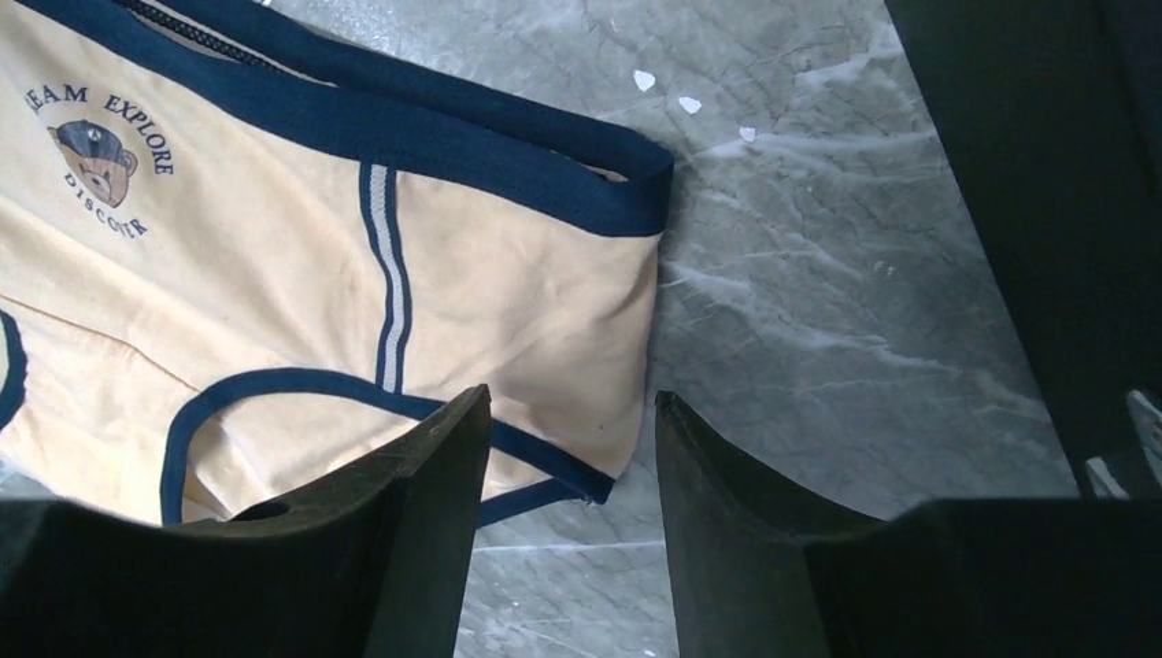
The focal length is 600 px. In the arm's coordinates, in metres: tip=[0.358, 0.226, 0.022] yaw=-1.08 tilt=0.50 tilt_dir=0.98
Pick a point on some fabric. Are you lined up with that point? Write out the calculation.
Fabric: at (325, 236)
Going straight down, the gripper lands at: (574, 389)
Offset right in the picture: about -0.067 m
Offset up in the picture: about 0.037 m
Picture right, in the arm's axes = (cos(yaw), sin(yaw)) = (cos(-1.08), sin(-1.08)) = (0.471, -0.882)
Picture up, in the arm's axes = (-sin(yaw), cos(yaw)) = (0.882, 0.471)
Move = offset right * picture right + offset up * picture up = -0.067 * (0.471, -0.882) + 0.037 * (0.882, 0.471) = (0.001, 0.077) m
New position = tip + move = (0.358, 0.226) + (0.001, 0.077) = (0.359, 0.303) m
Length of the move = sqrt(0.001^2 + 0.077^2) = 0.077 m
Lined up (within 0.02 m)? 0.077 >= 0.02, so no
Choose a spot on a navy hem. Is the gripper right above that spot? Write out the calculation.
Navy hem: at (404, 117)
Going straight down, the gripper lands at: (574, 389)
Offset right in the picture: about -0.036 m
Offset up in the picture: about 0.067 m
Picture right, in the arm's axes = (cos(yaw), sin(yaw)) = (cos(-1.08), sin(-1.08)) = (0.471, -0.882)
Picture up, in the arm's axes = (-sin(yaw), cos(yaw)) = (0.882, 0.471)
Move = offset right * picture right + offset up * picture up = -0.036 * (0.471, -0.882) + 0.067 * (0.882, 0.471) = (0.042, 0.063) m
New position = tip + move = (0.358, 0.226) + (0.042, 0.063) = (0.400, 0.289) m
Length of the move = sqrt(0.042^2 + 0.063^2) = 0.076 m
Lined up (within 0.02 m)? 0.076 >= 0.02, so no
